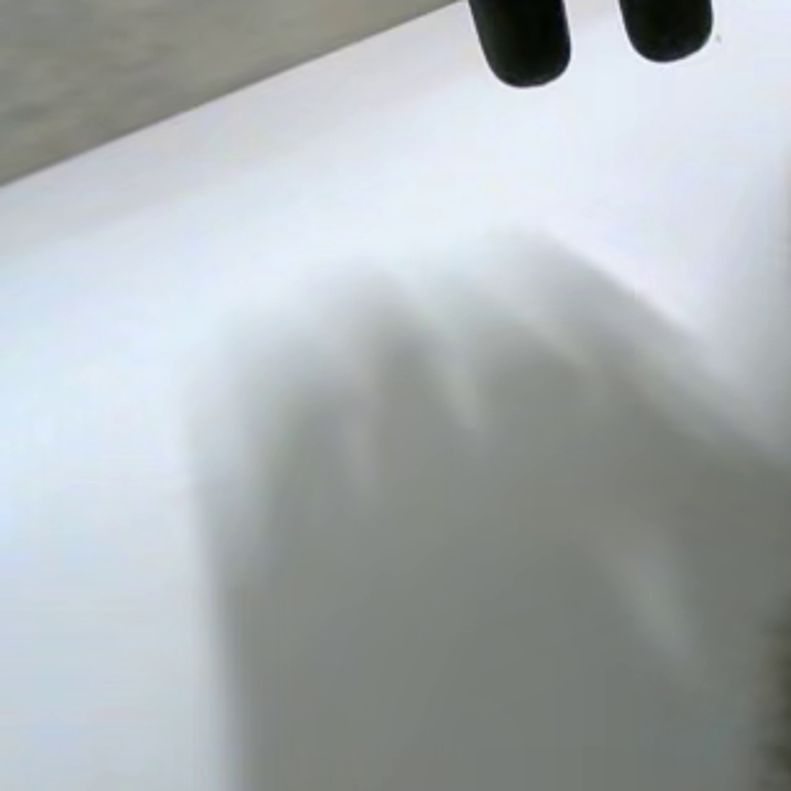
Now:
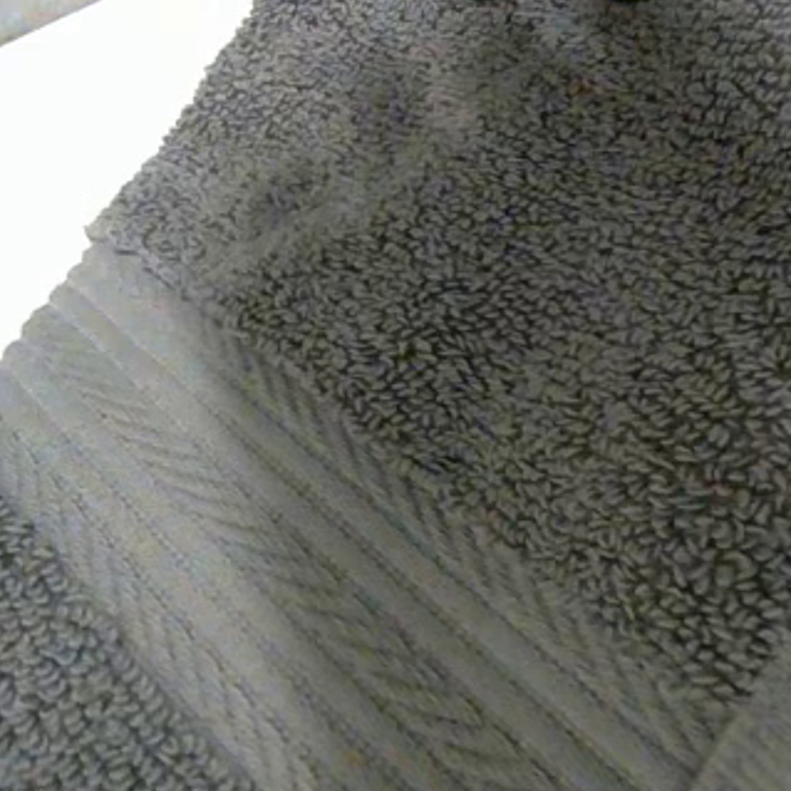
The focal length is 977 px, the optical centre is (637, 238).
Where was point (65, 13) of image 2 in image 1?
[295, 63]
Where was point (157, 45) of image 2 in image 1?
[418, 106]
